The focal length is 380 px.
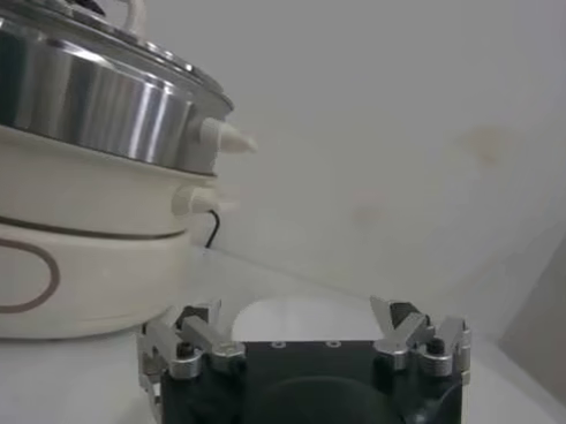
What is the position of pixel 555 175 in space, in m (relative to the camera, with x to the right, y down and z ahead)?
(0.461, -0.061, 0.643)

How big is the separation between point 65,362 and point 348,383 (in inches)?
8.66

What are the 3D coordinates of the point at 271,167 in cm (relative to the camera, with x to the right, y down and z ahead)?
(-2.1, -7.9, 68.1)

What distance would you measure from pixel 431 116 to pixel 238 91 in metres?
0.344

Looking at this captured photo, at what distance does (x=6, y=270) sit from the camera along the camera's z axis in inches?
9.48

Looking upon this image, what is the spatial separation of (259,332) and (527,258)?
20.98 inches

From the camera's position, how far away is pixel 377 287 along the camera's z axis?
681mm

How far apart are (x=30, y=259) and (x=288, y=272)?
482 mm

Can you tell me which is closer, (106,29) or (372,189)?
(106,29)

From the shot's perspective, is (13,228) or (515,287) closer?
(13,228)

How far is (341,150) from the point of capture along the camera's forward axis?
26.48 inches

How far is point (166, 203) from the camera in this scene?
12.18 inches

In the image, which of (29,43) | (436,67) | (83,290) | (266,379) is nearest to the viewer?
(266,379)

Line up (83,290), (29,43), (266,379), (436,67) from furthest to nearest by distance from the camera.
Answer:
(436,67)
(83,290)
(29,43)
(266,379)

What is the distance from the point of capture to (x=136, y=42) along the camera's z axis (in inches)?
9.98

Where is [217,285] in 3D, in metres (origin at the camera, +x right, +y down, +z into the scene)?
(-0.089, 0.099, 0.510)

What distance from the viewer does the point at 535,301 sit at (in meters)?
0.666

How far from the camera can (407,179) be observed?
664mm

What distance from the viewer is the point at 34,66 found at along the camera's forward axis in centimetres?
22.9

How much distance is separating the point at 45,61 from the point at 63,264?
0.429 ft

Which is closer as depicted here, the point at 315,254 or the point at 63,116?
the point at 63,116

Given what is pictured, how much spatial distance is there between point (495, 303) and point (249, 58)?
62.2 centimetres

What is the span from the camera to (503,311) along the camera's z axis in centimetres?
67.3
